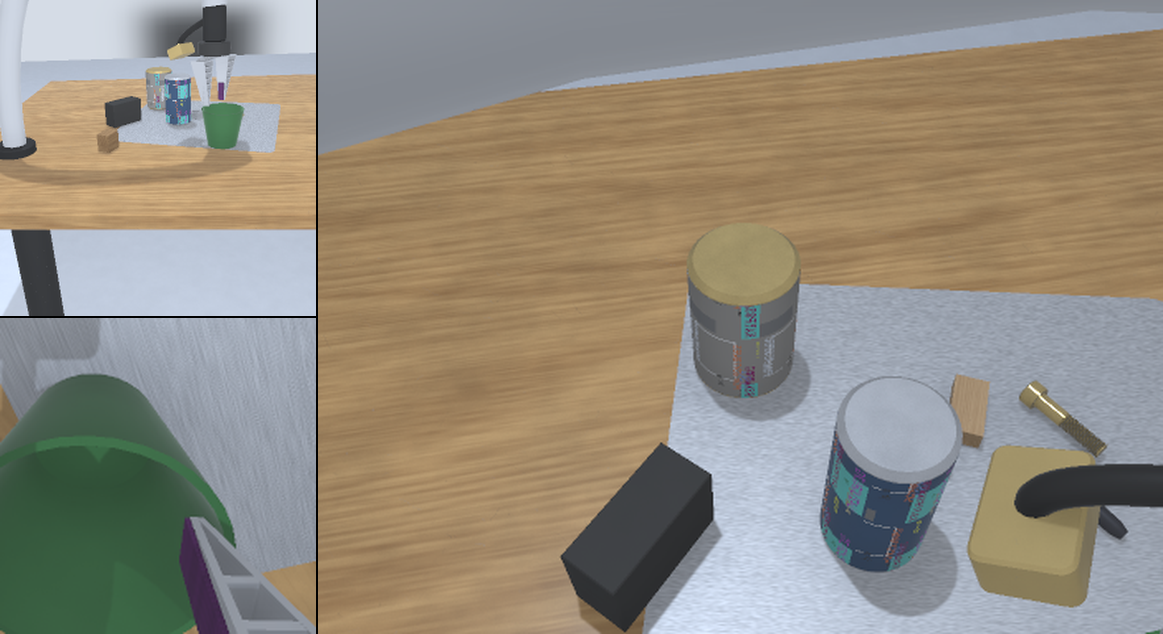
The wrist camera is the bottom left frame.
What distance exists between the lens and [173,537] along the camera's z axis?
180 mm

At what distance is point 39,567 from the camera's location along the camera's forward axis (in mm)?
178

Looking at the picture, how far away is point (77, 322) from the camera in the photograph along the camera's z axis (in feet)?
0.571

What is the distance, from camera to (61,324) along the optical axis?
0.174 meters

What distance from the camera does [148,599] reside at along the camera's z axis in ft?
0.571
